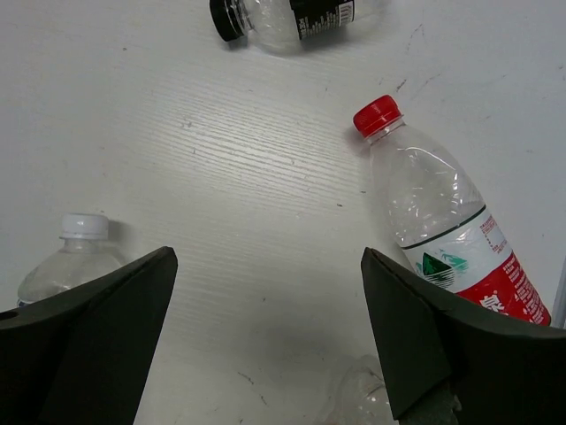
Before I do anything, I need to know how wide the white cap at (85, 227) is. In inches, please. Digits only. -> 0.7
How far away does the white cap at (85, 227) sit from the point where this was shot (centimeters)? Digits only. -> 24.3
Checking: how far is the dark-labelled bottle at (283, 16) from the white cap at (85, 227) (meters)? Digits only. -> 0.206
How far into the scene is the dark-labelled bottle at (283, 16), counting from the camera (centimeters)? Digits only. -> 24.6
